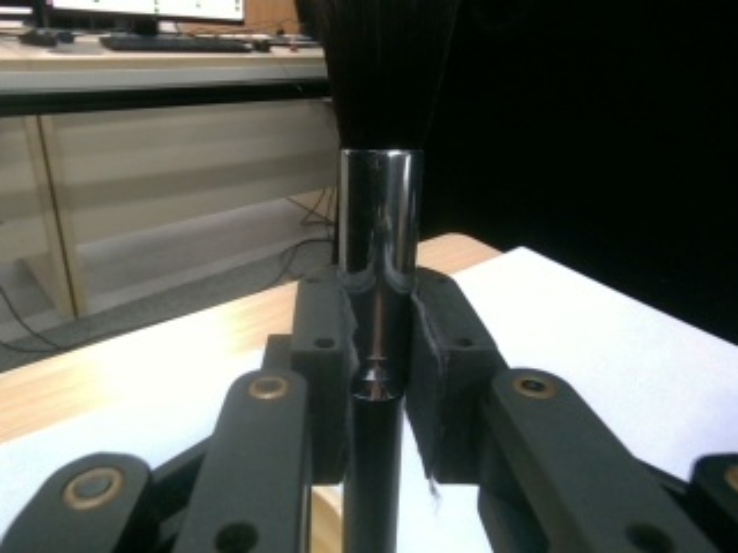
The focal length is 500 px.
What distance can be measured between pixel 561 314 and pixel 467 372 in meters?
0.498

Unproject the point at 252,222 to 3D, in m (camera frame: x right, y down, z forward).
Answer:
(-0.482, -0.223, 2.025)

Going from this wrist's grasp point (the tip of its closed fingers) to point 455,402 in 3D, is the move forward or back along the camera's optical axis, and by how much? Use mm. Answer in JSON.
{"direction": "back", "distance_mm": 35}

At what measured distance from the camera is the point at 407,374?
0.310ft

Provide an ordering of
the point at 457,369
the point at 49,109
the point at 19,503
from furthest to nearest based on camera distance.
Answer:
the point at 49,109 > the point at 19,503 > the point at 457,369

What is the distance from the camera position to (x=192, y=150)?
148.0 centimetres

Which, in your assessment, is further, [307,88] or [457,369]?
[307,88]

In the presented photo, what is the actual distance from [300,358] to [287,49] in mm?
1873

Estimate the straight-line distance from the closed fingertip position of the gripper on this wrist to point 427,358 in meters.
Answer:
0.033

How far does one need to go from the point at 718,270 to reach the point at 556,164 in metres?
0.403

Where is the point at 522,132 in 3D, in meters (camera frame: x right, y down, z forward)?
(0.381, -0.362, 1.288)

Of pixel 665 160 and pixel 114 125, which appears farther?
pixel 114 125

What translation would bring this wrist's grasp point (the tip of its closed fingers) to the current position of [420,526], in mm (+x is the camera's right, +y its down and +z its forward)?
(31, 141, 184)

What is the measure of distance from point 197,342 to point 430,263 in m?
0.315

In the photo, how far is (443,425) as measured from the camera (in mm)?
80

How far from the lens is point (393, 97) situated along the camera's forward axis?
0.264 feet

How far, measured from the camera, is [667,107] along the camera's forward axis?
1.028 m

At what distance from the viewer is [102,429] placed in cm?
31.8

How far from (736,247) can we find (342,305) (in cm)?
113.2

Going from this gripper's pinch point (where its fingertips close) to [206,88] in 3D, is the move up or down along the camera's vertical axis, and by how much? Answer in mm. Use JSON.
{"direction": "up", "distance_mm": 406}

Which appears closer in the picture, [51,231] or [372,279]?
[372,279]

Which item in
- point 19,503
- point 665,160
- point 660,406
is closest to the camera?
point 19,503

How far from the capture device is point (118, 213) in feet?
4.551

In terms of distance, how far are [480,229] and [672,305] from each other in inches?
19.90

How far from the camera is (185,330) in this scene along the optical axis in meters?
0.454

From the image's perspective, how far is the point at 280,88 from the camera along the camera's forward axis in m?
1.164

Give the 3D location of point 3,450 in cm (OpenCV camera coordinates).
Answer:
(-22.8, 10.9, 29.0)
